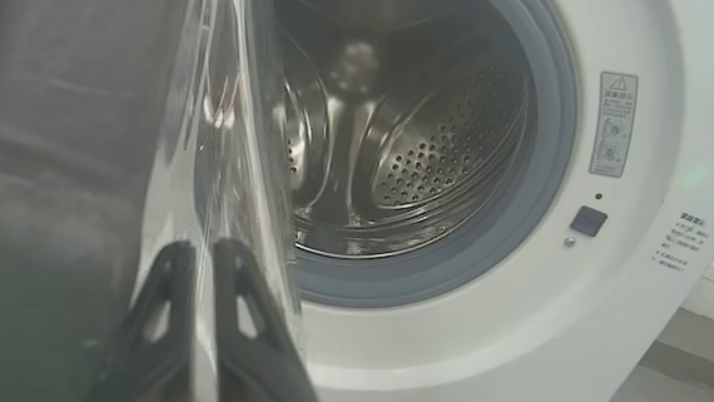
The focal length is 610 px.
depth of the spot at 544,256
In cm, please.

Roughly 56.3 cm.

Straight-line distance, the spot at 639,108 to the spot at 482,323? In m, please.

Roughly 0.217 m.

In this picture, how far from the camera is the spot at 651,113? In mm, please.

Roughly 515 mm.

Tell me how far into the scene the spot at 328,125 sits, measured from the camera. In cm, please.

Roughly 84.2 cm.

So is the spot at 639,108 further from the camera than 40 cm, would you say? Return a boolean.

True

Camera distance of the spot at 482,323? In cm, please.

Roughly 58.4 cm.

